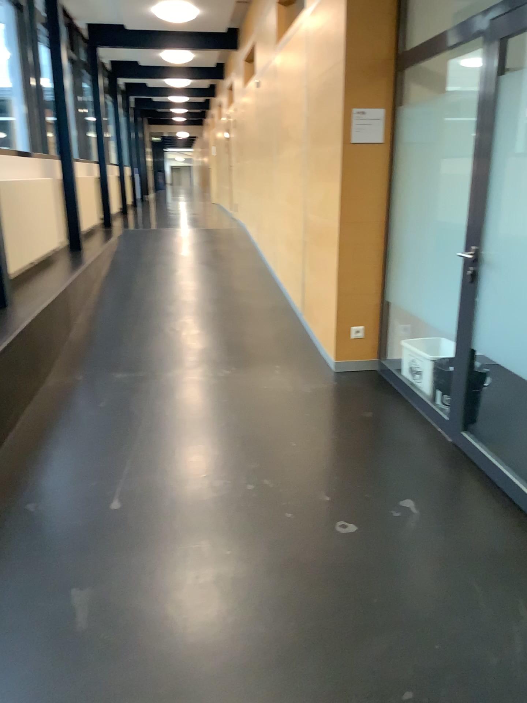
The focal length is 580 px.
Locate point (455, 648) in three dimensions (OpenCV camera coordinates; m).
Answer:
(0.58, 0.92, 1.76)

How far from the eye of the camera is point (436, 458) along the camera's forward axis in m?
2.93

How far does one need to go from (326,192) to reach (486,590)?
2.82 metres

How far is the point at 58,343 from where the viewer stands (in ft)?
14.8

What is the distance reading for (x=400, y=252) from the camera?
4.03m

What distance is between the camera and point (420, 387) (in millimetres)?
3508

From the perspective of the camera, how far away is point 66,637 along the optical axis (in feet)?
5.91

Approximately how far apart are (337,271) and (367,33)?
1490 millimetres

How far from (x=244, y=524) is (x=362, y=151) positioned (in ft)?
8.36

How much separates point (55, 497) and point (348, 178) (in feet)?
8.58

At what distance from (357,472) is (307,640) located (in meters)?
1.10

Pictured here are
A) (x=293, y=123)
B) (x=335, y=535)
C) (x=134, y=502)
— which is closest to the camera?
(x=335, y=535)

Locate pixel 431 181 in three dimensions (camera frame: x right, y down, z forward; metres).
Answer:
(1.04, -1.00, 3.60)

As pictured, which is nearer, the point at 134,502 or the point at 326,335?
the point at 134,502

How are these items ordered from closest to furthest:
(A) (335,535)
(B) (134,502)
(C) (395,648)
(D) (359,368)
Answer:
(C) (395,648) < (A) (335,535) < (B) (134,502) < (D) (359,368)

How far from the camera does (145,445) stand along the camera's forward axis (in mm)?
3070

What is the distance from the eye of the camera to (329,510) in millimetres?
2482

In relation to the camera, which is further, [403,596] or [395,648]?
[403,596]

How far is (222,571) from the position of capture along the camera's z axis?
2098 mm

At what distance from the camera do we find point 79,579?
6.75 ft

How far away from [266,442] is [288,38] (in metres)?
3.54

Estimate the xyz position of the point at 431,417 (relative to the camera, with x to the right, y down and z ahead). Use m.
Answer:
(0.95, 0.42, 3.30)

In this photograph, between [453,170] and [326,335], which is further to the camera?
[326,335]
